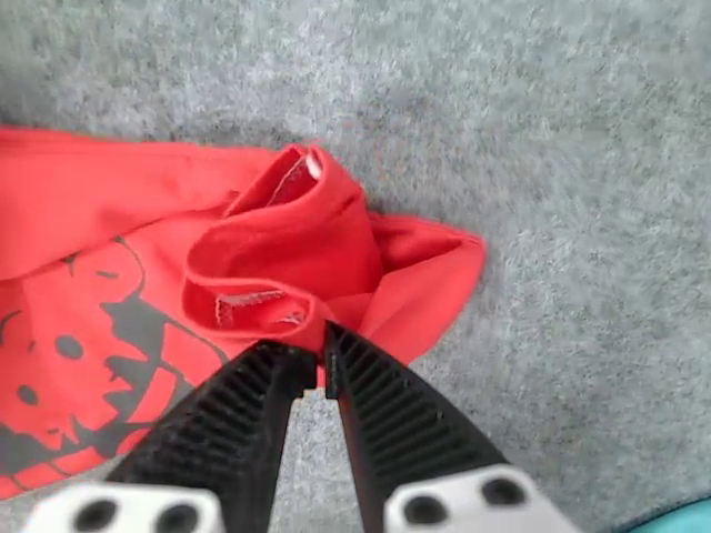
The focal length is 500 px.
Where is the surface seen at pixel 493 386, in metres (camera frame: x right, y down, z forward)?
(0.063, 0.055, 0.220)

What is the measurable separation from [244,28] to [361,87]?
4.5cm

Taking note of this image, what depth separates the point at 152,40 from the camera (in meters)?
0.175

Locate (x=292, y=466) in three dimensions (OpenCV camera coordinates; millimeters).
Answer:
(-25, 94, 230)

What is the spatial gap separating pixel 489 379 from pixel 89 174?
17.7 centimetres

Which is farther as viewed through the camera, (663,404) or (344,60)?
(663,404)

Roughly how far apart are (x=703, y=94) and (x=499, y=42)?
0.079 meters

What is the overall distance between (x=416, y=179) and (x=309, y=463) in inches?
5.36

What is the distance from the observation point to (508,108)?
0.184m

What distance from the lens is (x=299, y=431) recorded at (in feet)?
0.736

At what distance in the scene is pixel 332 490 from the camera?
0.234m

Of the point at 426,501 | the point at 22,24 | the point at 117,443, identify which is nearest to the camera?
the point at 426,501

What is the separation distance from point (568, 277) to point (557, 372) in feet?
0.145

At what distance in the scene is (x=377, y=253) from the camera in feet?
0.591

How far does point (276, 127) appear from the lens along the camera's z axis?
0.185 meters

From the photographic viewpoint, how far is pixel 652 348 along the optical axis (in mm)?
217

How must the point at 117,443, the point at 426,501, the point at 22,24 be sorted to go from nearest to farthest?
the point at 426,501
the point at 22,24
the point at 117,443

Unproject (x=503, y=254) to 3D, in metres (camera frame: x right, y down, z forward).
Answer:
(0.062, -0.002, 0.200)

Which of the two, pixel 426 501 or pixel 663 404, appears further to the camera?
pixel 663 404

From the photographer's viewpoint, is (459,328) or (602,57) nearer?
(602,57)

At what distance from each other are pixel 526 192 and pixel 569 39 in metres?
0.055

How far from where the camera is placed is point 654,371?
0.221 m

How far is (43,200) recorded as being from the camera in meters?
0.178
